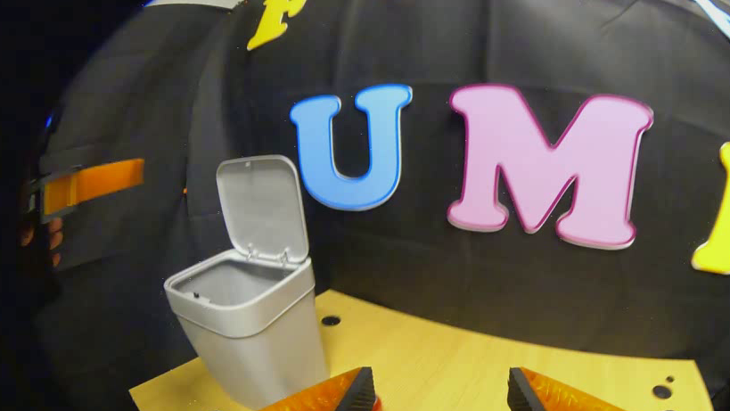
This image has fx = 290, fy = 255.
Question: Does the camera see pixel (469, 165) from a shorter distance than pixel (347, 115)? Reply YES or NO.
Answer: YES

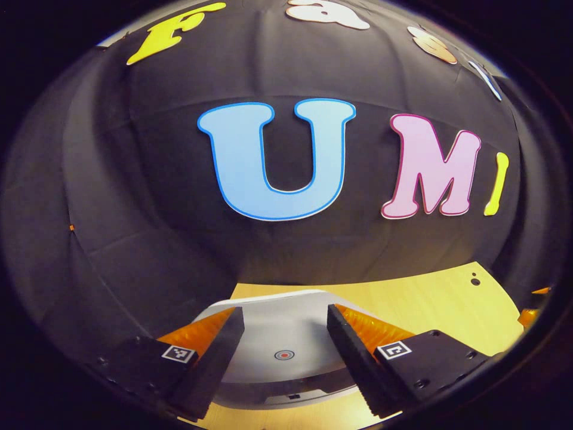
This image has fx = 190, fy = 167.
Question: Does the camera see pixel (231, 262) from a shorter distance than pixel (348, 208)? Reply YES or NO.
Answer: NO

